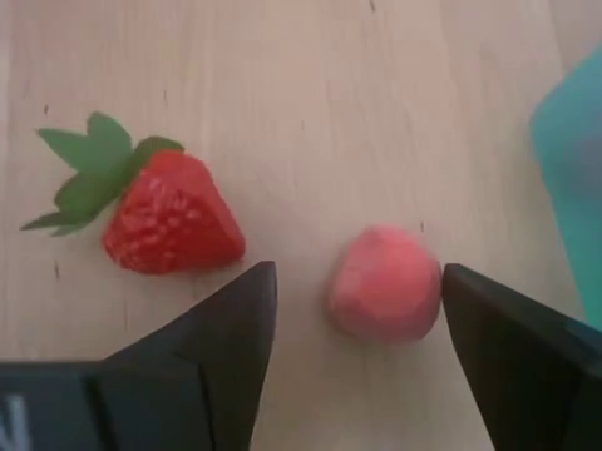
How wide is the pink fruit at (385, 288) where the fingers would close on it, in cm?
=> Roughly 2.9 cm.
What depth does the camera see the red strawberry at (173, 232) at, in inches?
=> Depth: 3.6 in.
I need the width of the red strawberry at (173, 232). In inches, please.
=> Looks like 1.2 in.
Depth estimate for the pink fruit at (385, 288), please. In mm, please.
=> Roughly 106 mm from the viewpoint.
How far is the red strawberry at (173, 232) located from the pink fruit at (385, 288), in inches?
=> About 2.1 in apart.
